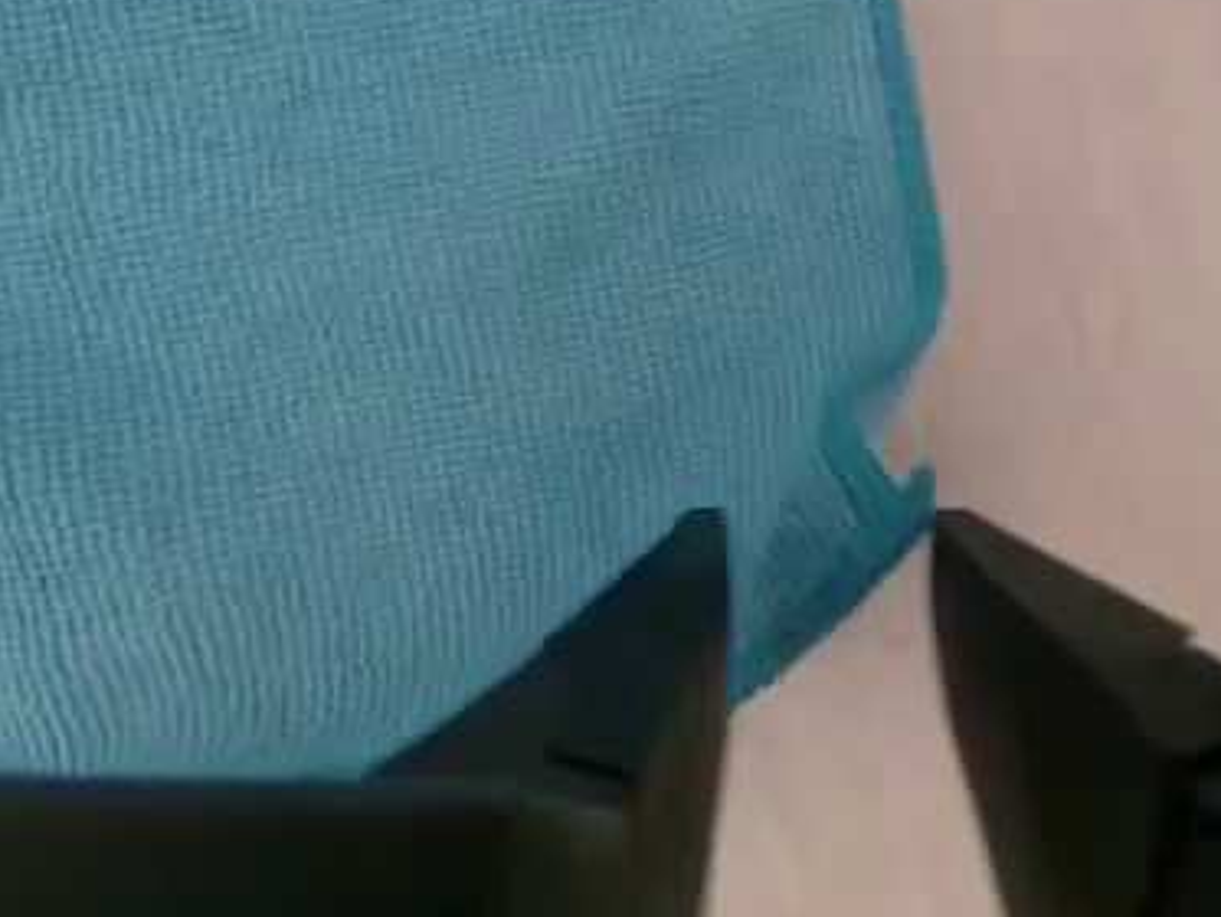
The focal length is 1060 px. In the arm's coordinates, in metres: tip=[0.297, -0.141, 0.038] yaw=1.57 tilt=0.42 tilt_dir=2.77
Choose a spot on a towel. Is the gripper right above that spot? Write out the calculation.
Towel: at (309, 234)
Spot straight below the gripper: (775, 545)
Offset right in the picture ≈ -0.059 m
Offset up in the picture ≈ 0.039 m
Picture right, in the arm's axes = (cos(yaw), sin(yaw)) = (cos(1.57), sin(1.57)) = (0.001, 1.000)
Picture up, in the arm's axes = (-sin(yaw), cos(yaw)) = (-1.000, 0.001)
Move = offset right · picture right + offset up · picture up = -0.059 · (0.001, 1.000) + 0.039 · (-1.000, 0.001) = (-0.039, -0.059) m
Target = tip + move = (0.297, -0.141) + (-0.039, -0.059) = (0.258, -0.200) m
Distance to move = √((-0.039)² + (-0.059)²) = 0.071 m
Lined up (within 0.02 m)? 0.071 ≥ 0.02, so no
